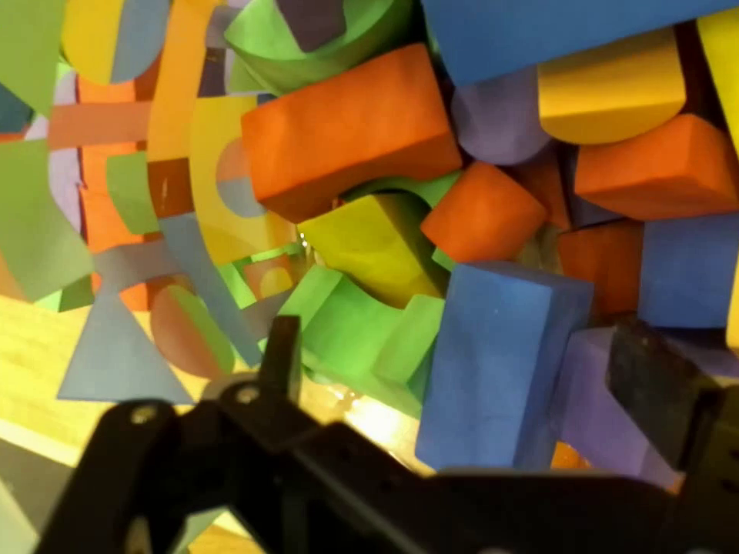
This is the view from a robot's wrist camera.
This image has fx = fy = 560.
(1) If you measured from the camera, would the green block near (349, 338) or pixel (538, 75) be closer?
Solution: pixel (538, 75)
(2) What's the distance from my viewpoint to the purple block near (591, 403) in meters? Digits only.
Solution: 0.183
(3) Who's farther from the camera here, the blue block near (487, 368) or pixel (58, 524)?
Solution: blue block near (487, 368)
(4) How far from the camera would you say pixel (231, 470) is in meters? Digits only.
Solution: 0.112
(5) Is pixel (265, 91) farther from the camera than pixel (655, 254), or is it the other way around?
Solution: pixel (265, 91)
